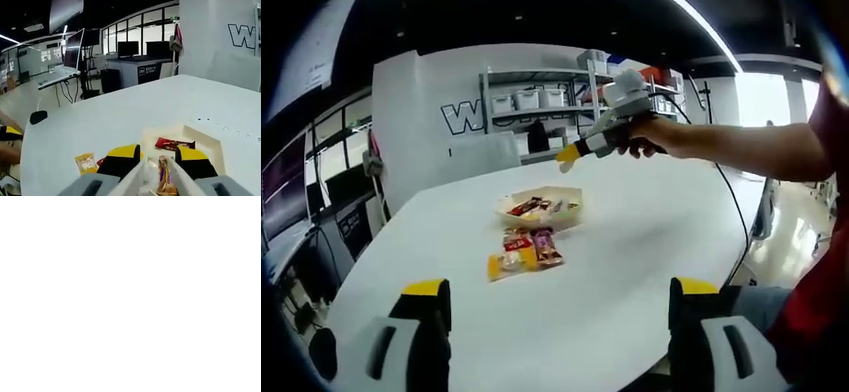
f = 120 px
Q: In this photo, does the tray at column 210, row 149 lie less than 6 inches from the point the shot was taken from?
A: No
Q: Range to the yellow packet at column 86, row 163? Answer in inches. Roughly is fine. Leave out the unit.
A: 9
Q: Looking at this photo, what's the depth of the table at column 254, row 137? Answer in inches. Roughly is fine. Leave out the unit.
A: 9
